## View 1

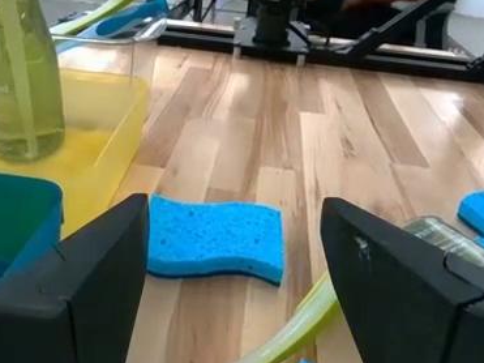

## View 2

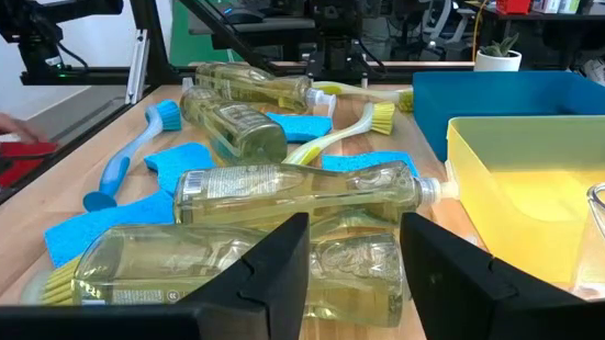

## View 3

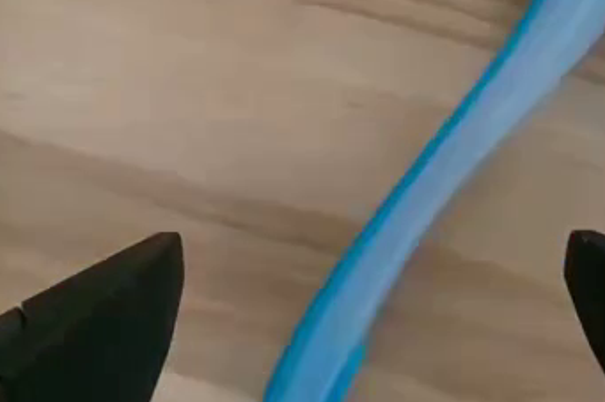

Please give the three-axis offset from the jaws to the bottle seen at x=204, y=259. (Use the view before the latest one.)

7.8 cm to the left, 6.3 cm down and 7.0 cm forward

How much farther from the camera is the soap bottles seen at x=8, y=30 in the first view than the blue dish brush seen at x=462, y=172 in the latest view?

23.4 cm

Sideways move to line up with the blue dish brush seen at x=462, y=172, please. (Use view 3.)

2.0 cm to the right

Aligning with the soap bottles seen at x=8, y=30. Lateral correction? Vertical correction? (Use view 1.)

18.2 cm to the left and 2.4 cm up

